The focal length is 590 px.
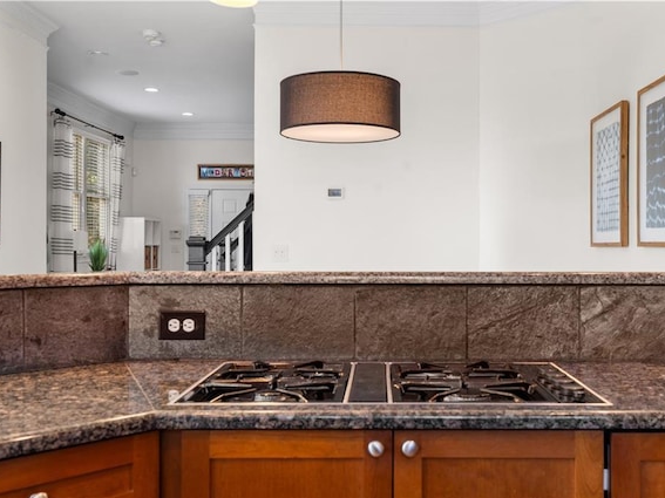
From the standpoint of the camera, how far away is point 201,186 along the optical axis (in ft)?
26.9

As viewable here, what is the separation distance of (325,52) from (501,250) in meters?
1.70

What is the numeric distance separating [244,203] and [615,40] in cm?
595

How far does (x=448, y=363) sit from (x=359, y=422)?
0.57 meters

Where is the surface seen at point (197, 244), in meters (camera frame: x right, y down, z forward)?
(-1.09, -0.04, 4.82)

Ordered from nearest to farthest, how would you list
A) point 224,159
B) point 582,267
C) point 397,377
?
point 397,377, point 582,267, point 224,159

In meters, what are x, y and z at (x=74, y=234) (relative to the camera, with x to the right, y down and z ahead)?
(-2.69, -0.15, 6.20)

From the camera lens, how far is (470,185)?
3862mm

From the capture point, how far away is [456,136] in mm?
3856

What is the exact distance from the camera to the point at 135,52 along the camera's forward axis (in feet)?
16.3

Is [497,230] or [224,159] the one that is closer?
[497,230]

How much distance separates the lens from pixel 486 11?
3733 millimetres

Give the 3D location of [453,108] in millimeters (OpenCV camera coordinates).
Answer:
(787, -917, 3846)

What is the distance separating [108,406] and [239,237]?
352cm

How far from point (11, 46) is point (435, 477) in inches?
168

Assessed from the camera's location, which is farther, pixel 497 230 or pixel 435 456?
pixel 497 230

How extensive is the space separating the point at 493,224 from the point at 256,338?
8.06 feet

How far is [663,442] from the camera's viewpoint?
3.81 ft

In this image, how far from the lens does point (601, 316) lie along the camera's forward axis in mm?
1676

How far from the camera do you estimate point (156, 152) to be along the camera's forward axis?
8.17 m

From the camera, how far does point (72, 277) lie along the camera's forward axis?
159 cm

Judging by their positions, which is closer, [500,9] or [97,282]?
[97,282]

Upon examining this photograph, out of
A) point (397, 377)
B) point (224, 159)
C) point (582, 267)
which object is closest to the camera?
point (397, 377)
